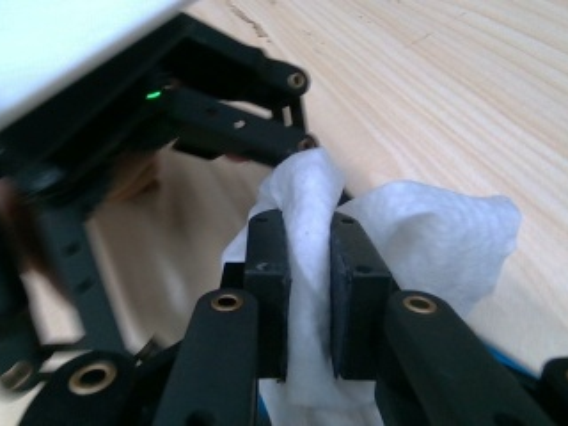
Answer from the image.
| camera range to the spot at [398, 384] (cm) | 6.4 |
| range the spot at [398, 384] to the spot at [183, 157] (cm) | 16.5 |
| distance from camera to the spot at [27, 375] (cm) | 9.5 |
| the spot at [322, 252] depth estimate (cm) | 8.5 |
| closest between the spot at [481, 318] and the spot at [426, 55] | spot at [481, 318] |
| distance the spot at [139, 316] to the spot at [481, 318] (cm) | 13.1 |
